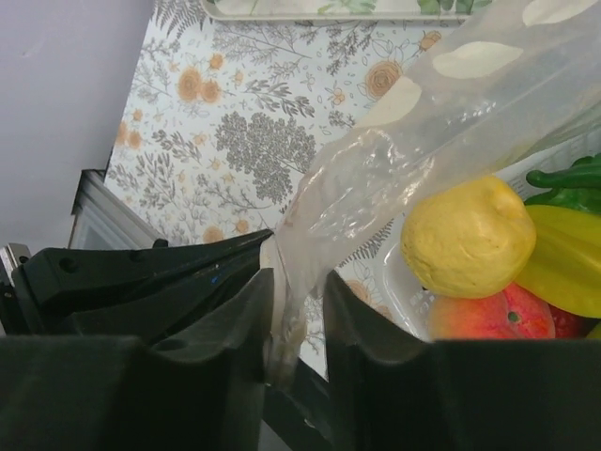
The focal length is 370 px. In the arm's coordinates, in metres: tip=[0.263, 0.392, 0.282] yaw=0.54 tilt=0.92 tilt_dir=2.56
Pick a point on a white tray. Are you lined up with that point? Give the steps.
White tray: pixel (406, 298)
Spot straight below the gripper: (402, 241)
Gap right in the image: about 0.001 m
Gap up in the image: about -0.046 m
Image right, in the arm's axes = (cos(yaw), sin(yaw)) = (cos(0.54), sin(0.54)) = (0.858, 0.514)
Image up, in the arm's axes = (-sin(yaw), cos(yaw)) = (-0.514, 0.858)
Move = gap right * image right + gap up * image up = 0.001 * (0.858, 0.514) + (-0.046) * (-0.514, 0.858) = (0.025, -0.039) m
New position = tip + move = (0.263, 0.392) + (0.025, -0.039) = (0.288, 0.353) m
Distance to move = sqrt(0.025^2 + (-0.039)^2) = 0.046 m
Lined up (within 0.02 m)? 0.046 >= 0.02, so no
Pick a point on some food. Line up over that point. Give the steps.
Food: pixel (468, 239)
Spot straight below the gripper: (402, 241)
Gap right in the image: about 0.054 m
Gap up in the image: about 0.011 m
Image right, in the arm's axes = (cos(yaw), sin(yaw)) = (cos(0.54), sin(0.54)) = (0.858, 0.514)
Image up, in the arm's axes = (-sin(yaw), cos(yaw)) = (-0.514, 0.858)
Move = gap right * image right + gap up * image up = 0.054 * (0.858, 0.514) + 0.011 * (-0.514, 0.858) = (0.041, 0.037) m
New position = tip + move = (0.263, 0.392) + (0.041, 0.037) = (0.304, 0.429) m
Distance to move = sqrt(0.041^2 + 0.037^2) = 0.055 m
Already lined up (within 0.02 m)? 0.055 >= 0.02, so no
